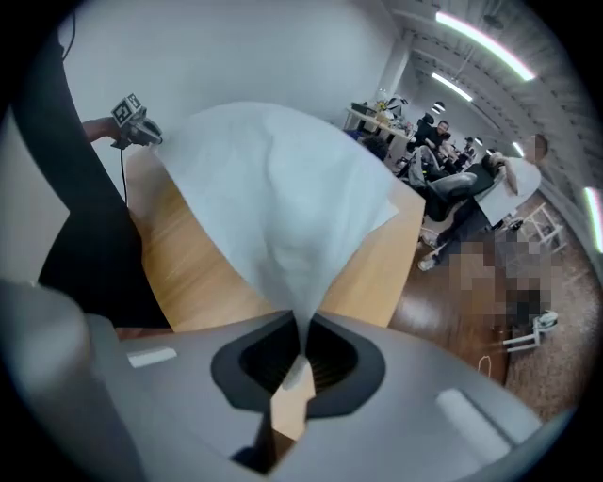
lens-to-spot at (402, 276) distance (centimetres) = 29
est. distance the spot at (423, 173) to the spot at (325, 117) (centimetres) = 180
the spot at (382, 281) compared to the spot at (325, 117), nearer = spot at (382, 281)
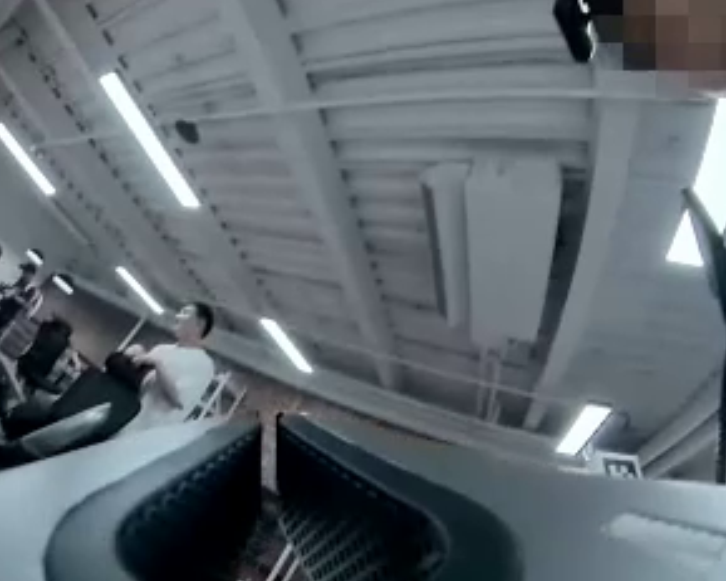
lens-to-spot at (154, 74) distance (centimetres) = 249
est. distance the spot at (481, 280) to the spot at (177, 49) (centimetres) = 276
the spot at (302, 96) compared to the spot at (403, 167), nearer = spot at (302, 96)
